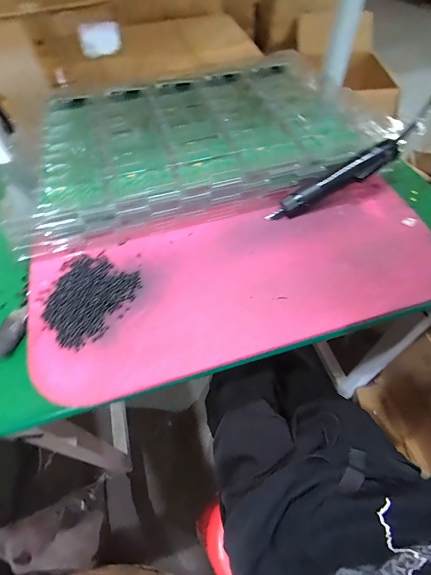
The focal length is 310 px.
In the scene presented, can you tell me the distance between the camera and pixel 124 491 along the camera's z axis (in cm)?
97.3

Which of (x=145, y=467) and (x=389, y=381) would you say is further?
(x=145, y=467)

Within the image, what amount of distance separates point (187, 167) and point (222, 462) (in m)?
0.471

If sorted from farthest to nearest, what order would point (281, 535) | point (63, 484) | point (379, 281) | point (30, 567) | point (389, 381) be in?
point (63, 484)
point (389, 381)
point (30, 567)
point (379, 281)
point (281, 535)

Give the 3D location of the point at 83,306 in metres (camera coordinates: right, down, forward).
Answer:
(-0.179, 0.027, 0.424)

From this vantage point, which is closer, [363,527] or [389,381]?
[363,527]

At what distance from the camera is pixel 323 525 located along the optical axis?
1.199 feet

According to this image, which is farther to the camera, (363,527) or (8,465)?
(8,465)

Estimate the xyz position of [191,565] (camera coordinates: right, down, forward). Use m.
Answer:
(-0.065, 0.760, 0.851)

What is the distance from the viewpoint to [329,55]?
905mm

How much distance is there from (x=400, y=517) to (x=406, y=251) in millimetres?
348

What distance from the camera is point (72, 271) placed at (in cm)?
46.4

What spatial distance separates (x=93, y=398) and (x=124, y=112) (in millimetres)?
570

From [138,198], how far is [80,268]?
13.7 centimetres

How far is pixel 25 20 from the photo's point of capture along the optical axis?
2.925ft

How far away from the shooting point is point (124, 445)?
984 mm

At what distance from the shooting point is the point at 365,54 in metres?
1.894

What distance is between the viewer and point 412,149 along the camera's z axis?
139.1cm

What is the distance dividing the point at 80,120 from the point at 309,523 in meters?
0.764

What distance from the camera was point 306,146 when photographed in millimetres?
554

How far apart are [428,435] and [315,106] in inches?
29.94

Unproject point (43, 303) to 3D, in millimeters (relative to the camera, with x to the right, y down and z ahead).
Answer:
(-242, 22, 439)

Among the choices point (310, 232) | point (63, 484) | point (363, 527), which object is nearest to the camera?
point (363, 527)
